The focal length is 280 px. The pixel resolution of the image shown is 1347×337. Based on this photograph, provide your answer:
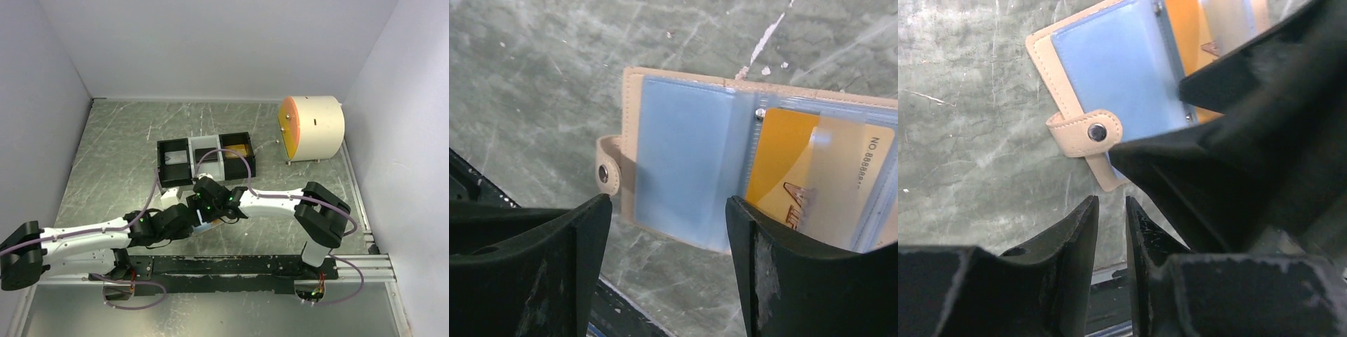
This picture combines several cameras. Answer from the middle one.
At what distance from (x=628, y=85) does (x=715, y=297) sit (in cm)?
15.2

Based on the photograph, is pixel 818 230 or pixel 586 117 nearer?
pixel 818 230

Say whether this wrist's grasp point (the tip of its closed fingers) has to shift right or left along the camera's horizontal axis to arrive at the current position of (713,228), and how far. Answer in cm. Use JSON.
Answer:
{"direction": "right", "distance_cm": 2.4}

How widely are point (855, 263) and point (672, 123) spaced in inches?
4.81

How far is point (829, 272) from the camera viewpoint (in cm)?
4.9

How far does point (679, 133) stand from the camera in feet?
0.507

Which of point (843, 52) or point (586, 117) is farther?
point (586, 117)

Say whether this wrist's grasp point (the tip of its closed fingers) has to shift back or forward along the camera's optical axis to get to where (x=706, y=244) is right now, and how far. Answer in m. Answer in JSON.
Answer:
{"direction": "forward", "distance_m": 0.022}

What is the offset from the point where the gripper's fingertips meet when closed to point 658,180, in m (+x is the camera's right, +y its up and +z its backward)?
(-0.009, 0.008, -0.018)

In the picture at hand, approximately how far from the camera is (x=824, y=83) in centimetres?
12.7

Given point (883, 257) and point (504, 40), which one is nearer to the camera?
point (883, 257)

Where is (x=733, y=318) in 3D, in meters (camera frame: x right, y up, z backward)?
(0.038, -0.106, -0.192)

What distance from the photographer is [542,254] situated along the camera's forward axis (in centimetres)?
7.5

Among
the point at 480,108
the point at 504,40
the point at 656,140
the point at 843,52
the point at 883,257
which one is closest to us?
the point at 883,257

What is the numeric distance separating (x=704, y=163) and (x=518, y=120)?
14.7 cm

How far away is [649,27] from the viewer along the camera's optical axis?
0.148 metres

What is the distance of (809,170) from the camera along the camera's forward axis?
13.0 cm

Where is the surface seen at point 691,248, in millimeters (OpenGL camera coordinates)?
(9, -55, -185)

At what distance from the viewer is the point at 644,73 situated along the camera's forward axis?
15.5 centimetres

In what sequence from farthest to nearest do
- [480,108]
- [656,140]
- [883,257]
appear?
[480,108] → [656,140] → [883,257]

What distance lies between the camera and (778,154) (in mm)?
134

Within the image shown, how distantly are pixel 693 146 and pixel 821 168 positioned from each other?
0.065 m

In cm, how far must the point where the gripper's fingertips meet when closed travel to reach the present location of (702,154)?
2.9

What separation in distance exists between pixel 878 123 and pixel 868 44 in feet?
0.113

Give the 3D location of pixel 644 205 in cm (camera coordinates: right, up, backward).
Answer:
(-2.2, -2.6, -17.9)

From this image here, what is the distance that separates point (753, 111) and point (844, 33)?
0.050 meters

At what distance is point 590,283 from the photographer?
0.376 ft
